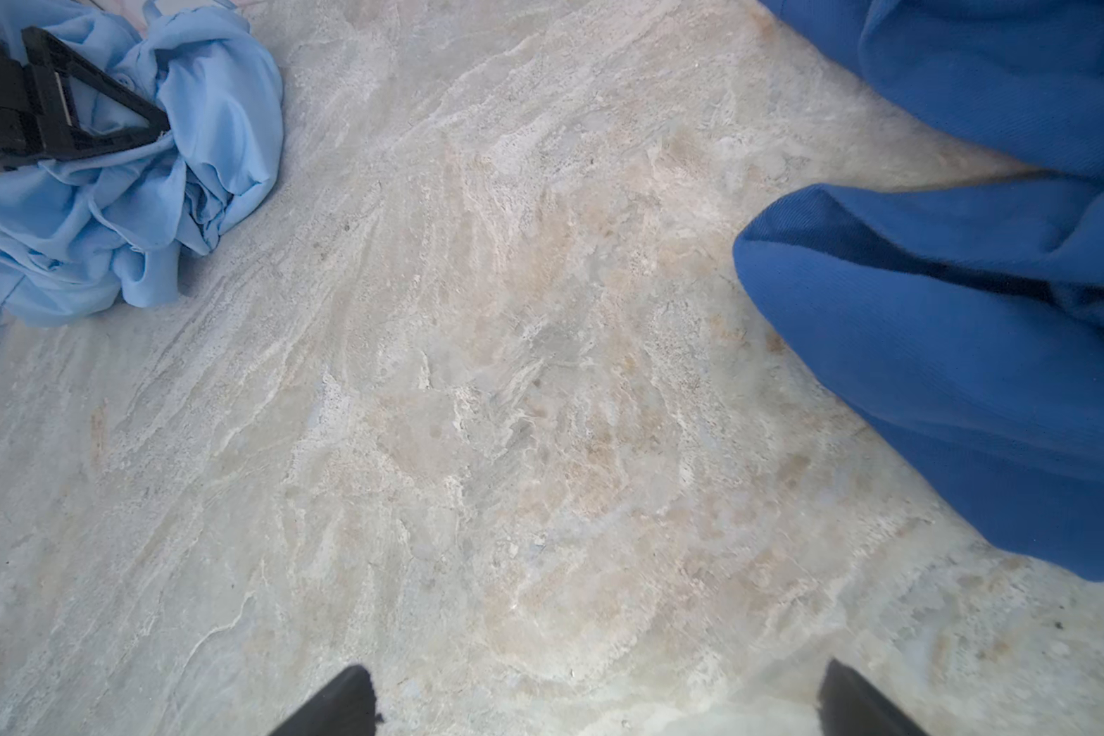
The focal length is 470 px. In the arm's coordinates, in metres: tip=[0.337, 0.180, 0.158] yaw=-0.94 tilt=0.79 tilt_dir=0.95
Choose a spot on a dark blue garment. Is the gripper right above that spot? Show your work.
Dark blue garment: at (1058, 329)
Where the gripper would land: (689, 614)
Gap right in the image ≈ 0.144 m
Gap up in the image ≈ 0.097 m
Image right, in the arm's axes = (cos(yaw), sin(yaw)) = (cos(-0.94), sin(-0.94)) = (0.590, -0.808)
Image up, in the arm's axes = (-sin(yaw), cos(yaw)) = (0.808, 0.590)
Move = gap right × image right + gap up × image up = 0.144 × (0.590, -0.808) + 0.097 × (0.808, 0.590) = (0.163, -0.059) m
Target = tip + move = (0.337, 0.180) + (0.163, -0.059) = (0.500, 0.121) m
Distance to move = √(0.163² + (-0.059)²) = 0.173 m
Lined up (within 0.02 m)? 0.173 ≥ 0.02, so no
